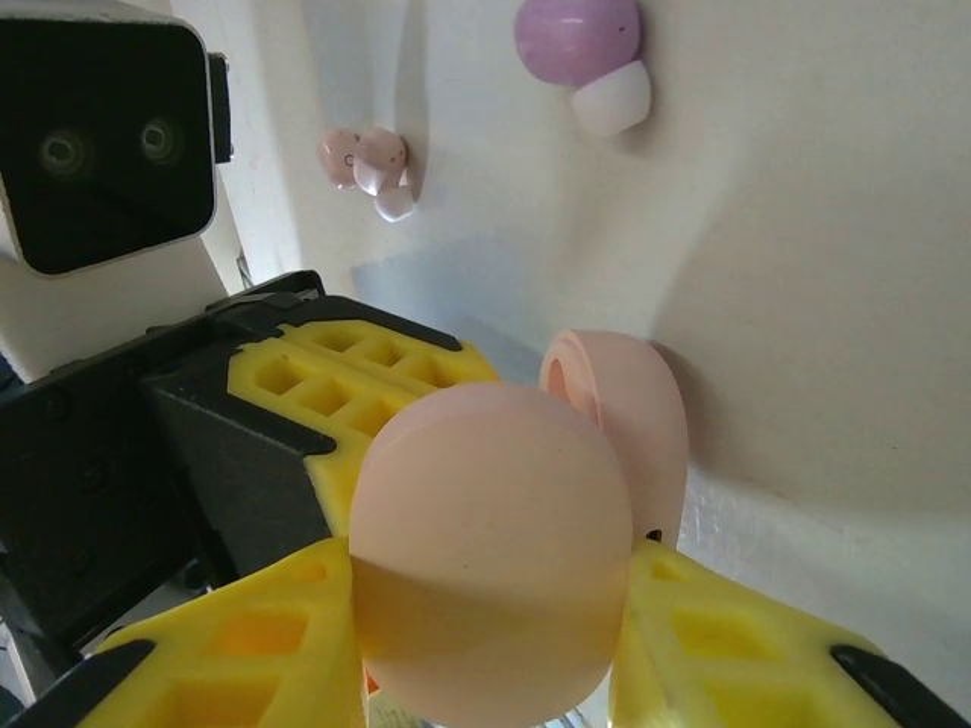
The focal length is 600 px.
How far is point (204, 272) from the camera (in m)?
0.153
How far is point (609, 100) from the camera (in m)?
0.090
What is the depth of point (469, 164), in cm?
15.1
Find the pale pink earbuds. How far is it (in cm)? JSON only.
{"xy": [369, 156], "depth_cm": 17.6}
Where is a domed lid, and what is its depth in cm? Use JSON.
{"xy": [490, 530], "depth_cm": 7.7}
